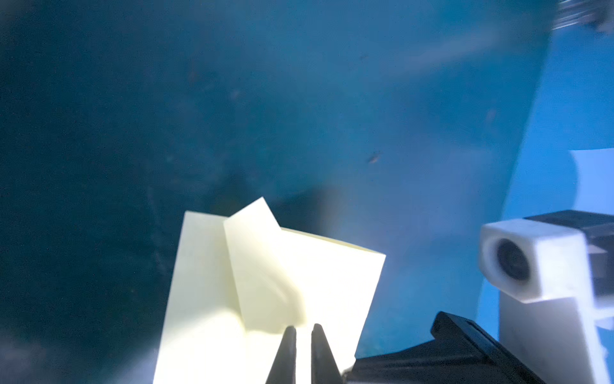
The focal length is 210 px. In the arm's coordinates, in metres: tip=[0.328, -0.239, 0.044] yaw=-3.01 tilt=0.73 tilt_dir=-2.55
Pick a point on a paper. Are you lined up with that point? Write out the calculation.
Paper: at (297, 287)
Where the gripper would land, going straight down: (297, 321)
Gap right in the picture ≈ 0.002 m
Gap up in the picture ≈ 0.014 m
Picture right, in the arm's axes = (cos(yaw), sin(yaw)) = (cos(-3.01), sin(-3.01)) = (-0.991, -0.131)
Picture up, in the arm's axes = (-sin(yaw), cos(yaw)) = (0.131, -0.991)
Move = gap right × picture right + gap up × picture up = 0.002 × (-0.991, -0.131) + 0.014 × (0.131, -0.991) = (0.000, -0.014) m
New position = tip + move = (0.328, -0.239) + (0.000, -0.014) = (0.328, -0.253) m
Distance to move = √(0.000² + (-0.014)²) = 0.014 m
Lined up (within 0.02 m)? 0.014 < 0.02, so yes
